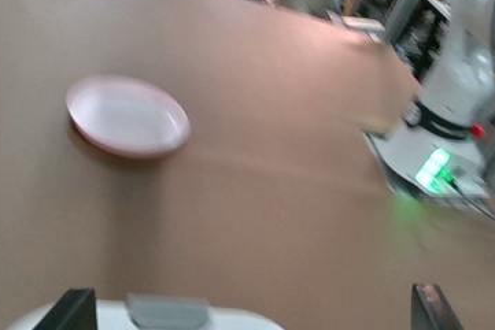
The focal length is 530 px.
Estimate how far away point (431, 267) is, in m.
0.841
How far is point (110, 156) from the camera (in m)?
0.785
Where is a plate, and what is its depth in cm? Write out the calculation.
Position in the image: (124, 115)
Edge pixels: (71, 116), (187, 116)
Span in pixels = 187 - 71 = 116 px
Actual span ≈ 18.6 cm
Depth = focal length × actual span / span in pixels = 530 × 18.6 / 116 = 85.0 cm
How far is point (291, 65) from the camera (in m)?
1.306
